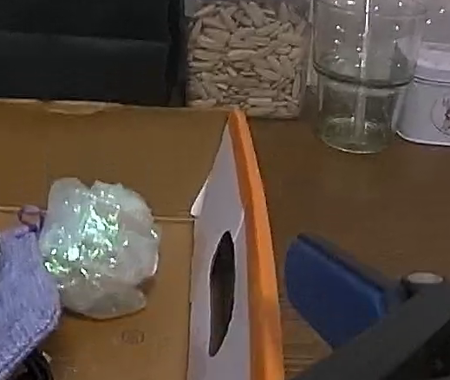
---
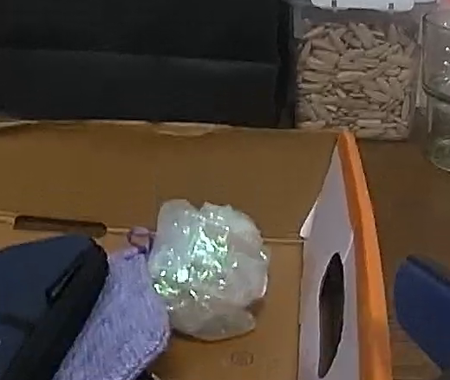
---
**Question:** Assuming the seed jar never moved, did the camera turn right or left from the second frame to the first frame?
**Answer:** Right

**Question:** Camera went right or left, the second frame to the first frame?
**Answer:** Right

